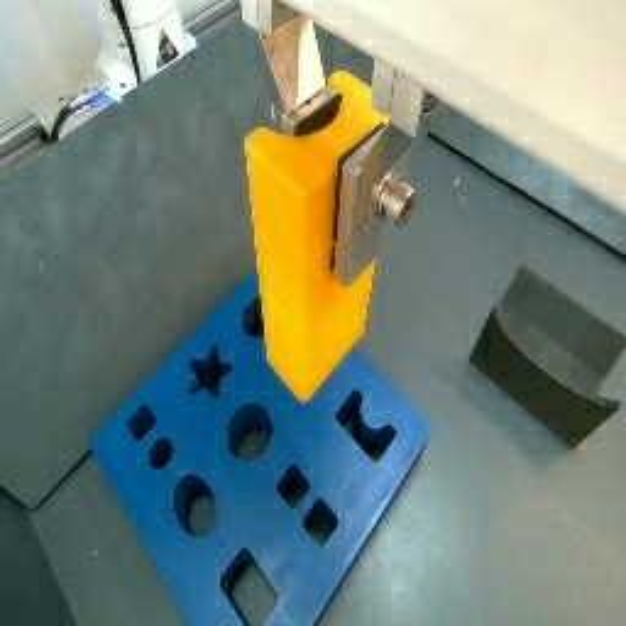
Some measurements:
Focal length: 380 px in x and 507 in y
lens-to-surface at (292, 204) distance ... 12 cm.
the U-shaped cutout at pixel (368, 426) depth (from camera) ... 35 cm.
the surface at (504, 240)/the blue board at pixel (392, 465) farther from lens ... The surface at (504, 240).
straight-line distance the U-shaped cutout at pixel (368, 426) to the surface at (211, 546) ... 16 cm.
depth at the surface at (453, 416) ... 41 cm.
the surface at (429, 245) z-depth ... 51 cm.
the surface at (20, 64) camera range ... 60 cm.
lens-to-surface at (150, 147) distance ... 40 cm.
